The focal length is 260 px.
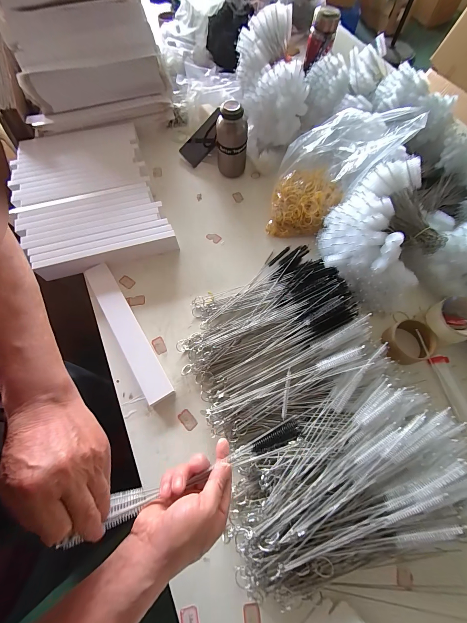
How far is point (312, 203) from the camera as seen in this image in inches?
23.29

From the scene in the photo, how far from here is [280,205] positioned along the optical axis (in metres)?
0.619

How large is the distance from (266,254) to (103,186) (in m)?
0.435

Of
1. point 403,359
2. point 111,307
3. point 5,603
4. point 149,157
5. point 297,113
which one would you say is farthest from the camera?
point 149,157

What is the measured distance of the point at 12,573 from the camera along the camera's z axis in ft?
1.090

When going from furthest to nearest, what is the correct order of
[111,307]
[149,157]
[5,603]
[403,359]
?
[149,157]
[111,307]
[403,359]
[5,603]

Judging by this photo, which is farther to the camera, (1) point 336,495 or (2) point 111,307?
(2) point 111,307

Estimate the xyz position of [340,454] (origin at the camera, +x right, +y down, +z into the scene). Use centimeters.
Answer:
(16.6, 22.3, 41.0)

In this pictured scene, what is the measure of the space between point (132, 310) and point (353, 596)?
1.968ft

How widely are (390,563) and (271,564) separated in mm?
184

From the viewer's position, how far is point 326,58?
2.033 feet

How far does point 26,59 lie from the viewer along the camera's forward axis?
72.4 centimetres

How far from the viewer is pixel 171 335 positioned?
0.551 m

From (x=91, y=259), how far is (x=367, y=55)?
888 millimetres

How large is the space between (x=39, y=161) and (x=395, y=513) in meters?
1.055

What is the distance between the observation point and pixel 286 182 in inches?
24.00

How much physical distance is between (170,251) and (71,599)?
0.559 metres

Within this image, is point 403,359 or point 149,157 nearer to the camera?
point 403,359

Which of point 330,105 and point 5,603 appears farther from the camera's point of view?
point 330,105

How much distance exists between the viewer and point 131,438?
0.473 m

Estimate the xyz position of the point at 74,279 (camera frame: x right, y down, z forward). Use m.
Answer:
(-0.565, -0.113, 0.938)

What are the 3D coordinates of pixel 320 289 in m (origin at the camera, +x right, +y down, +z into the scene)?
(0.173, -0.043, 0.521)

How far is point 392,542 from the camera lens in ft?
1.166
